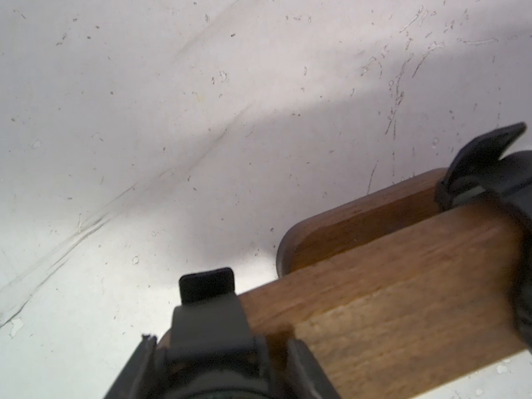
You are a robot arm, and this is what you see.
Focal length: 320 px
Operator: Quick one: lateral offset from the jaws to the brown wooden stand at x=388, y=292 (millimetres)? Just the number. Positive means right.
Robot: 51
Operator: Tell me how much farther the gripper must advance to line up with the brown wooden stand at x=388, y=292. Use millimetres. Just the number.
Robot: 10
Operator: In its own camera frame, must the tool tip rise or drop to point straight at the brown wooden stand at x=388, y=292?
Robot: up
